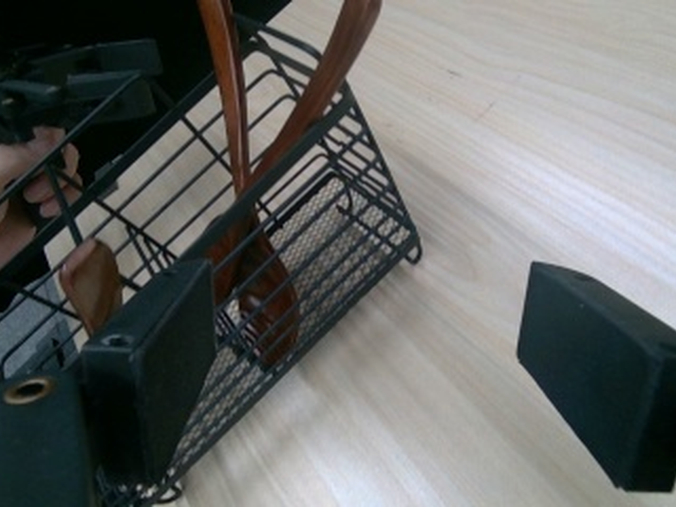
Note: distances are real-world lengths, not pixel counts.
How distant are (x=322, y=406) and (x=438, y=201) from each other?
0.457ft

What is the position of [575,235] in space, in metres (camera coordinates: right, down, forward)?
(0.124, -0.009, 0.243)

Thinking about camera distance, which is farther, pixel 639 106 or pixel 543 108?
pixel 543 108

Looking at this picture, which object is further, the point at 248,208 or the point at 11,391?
the point at 248,208

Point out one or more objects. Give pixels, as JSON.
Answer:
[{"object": "basket", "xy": [320, 199]}]

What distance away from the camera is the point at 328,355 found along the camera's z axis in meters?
0.264

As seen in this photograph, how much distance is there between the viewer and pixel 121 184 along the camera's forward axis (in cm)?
42.5

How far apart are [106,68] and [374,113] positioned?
0.193 metres

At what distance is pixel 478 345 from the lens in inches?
9.25

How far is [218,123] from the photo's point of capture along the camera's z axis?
41.1 cm

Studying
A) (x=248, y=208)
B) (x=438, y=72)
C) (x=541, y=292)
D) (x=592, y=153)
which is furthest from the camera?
(x=438, y=72)

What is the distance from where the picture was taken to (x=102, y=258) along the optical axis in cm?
12.5

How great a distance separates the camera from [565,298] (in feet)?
0.284

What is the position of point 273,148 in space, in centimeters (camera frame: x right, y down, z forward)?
(-2.5, -4.0, 17.3)

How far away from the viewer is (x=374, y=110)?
343 mm

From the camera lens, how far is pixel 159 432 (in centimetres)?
7.0

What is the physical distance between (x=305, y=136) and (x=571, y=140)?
7.22 inches
